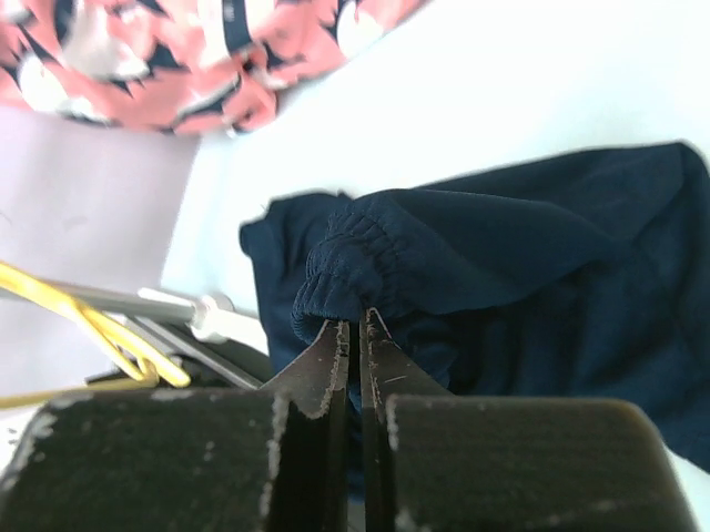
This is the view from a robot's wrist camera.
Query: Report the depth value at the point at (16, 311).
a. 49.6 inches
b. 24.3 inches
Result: b
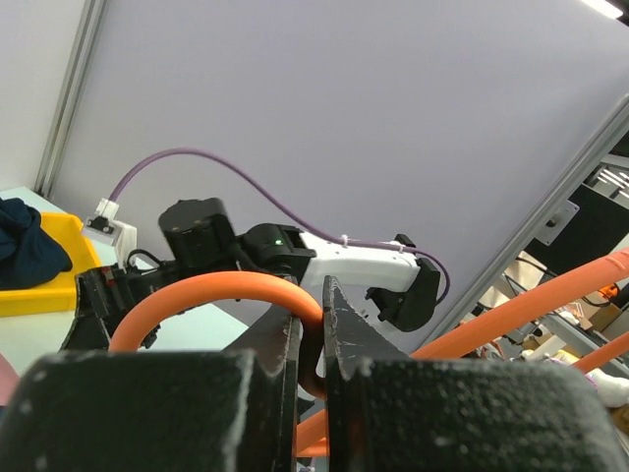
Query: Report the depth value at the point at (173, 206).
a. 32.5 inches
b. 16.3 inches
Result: b
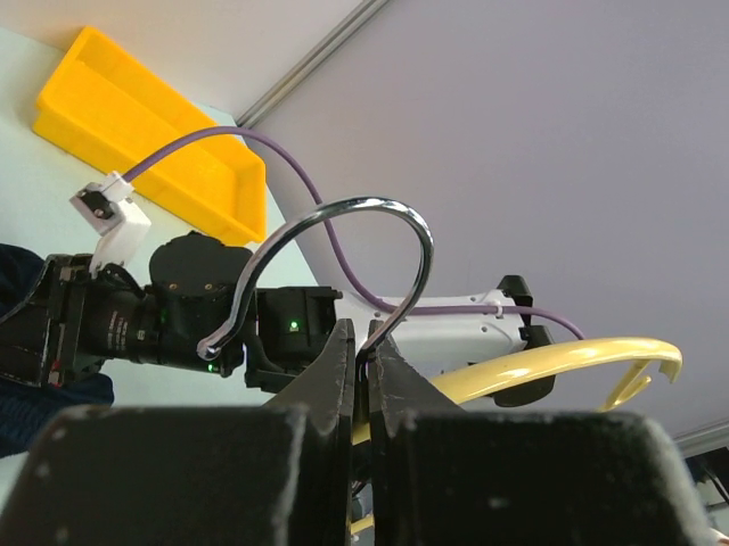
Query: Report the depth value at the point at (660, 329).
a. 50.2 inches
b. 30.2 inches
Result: b
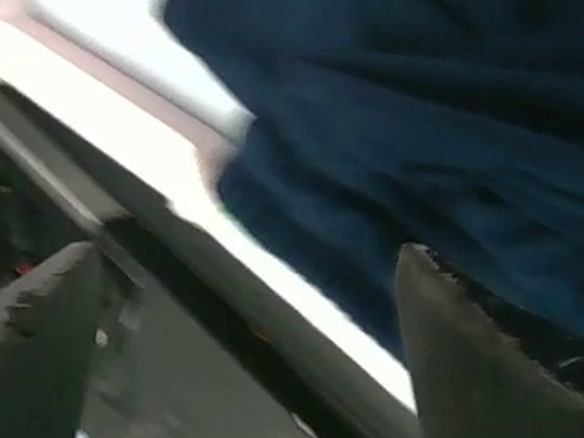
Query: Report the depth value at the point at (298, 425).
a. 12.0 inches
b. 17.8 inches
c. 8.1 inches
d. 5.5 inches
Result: a
